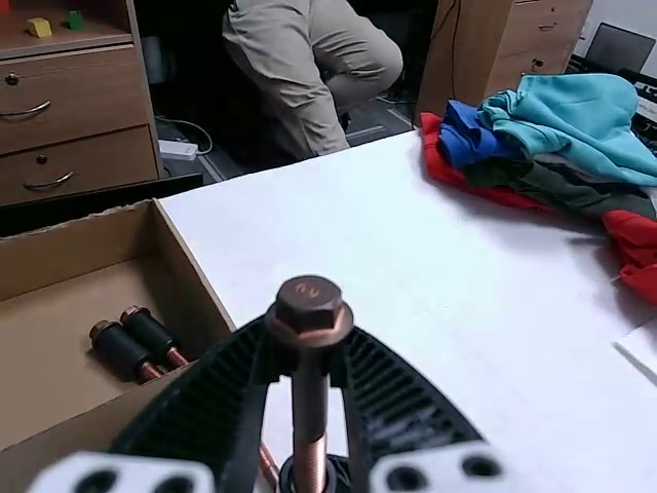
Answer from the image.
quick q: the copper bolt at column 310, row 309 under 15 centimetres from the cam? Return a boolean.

true

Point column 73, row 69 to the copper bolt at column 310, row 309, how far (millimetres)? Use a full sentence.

The direct distance between point column 73, row 69 and the copper bolt at column 310, row 309 works out to 1071 millimetres.

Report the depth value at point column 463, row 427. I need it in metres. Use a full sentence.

From where the picture was taken, point column 463, row 427 is about 0.088 metres away.

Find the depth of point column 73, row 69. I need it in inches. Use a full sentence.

Point column 73, row 69 lies at roughly 38.0 inches from the camera.

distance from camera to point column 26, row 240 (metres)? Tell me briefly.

Point column 26, row 240 is at a depth of 0.334 metres.

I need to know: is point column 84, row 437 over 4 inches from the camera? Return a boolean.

true

